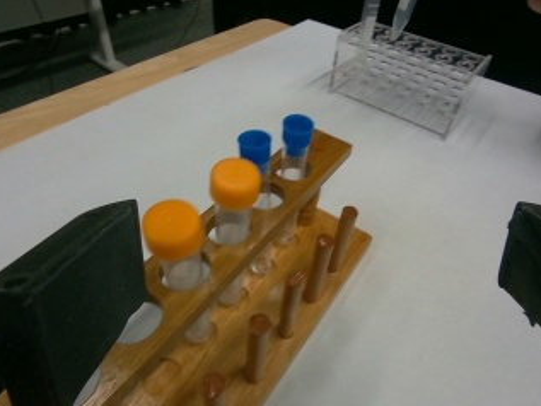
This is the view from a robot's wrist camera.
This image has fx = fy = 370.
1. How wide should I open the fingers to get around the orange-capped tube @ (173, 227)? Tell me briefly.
My estimate is 0.7 in.
